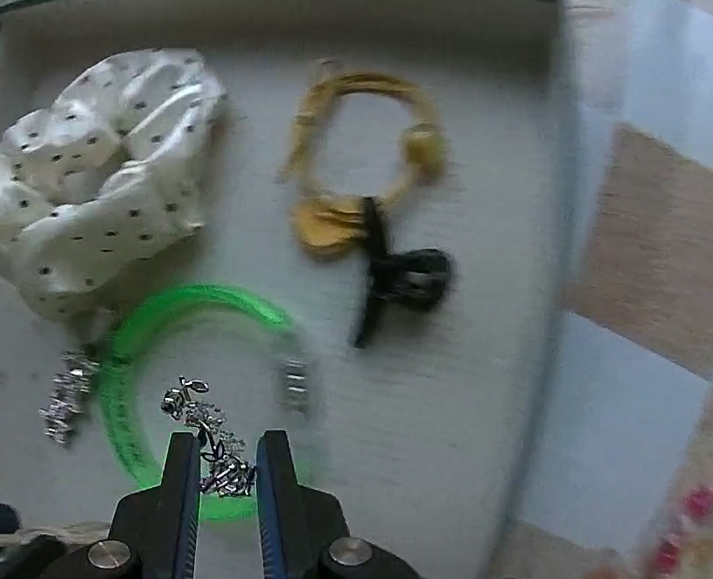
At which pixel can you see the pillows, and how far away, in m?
pillows not visible
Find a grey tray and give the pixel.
(527, 331)
